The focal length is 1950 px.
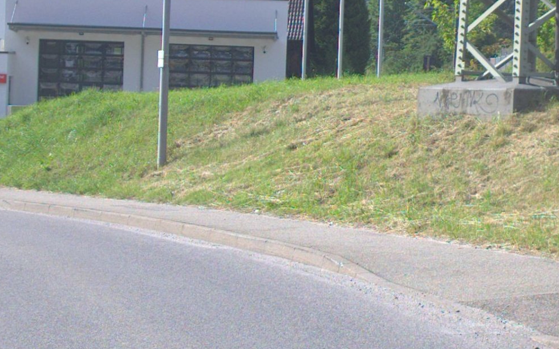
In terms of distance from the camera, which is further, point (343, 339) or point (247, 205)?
point (247, 205)

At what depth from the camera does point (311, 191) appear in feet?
80.2

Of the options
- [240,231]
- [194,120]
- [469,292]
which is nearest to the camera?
[469,292]

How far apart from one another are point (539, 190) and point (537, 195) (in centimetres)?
23

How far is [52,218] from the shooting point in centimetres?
2426

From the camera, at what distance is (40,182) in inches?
1274

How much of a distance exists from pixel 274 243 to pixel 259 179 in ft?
21.3

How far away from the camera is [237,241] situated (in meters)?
20.5

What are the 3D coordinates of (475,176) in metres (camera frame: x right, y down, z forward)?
(2.27, 0.02, 22.64)

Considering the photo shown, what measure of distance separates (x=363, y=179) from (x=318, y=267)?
271 inches

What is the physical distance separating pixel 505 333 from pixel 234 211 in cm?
1148

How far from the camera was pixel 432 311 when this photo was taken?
13.8 metres

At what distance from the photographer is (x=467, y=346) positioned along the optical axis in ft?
38.9

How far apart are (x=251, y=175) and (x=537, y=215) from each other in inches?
313

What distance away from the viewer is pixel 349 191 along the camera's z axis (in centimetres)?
2419

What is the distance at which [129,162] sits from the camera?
1233 inches

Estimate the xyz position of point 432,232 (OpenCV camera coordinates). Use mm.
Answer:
(1560, 596, 19973)

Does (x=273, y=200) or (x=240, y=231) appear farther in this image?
(x=273, y=200)

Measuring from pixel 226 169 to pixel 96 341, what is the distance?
16153 mm

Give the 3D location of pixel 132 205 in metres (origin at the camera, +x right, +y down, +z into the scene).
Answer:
(-1.89, 0.39, 25.15)

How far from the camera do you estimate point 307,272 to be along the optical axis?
16768mm

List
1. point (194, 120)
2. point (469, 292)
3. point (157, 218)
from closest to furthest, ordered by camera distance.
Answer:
point (469, 292) → point (157, 218) → point (194, 120)
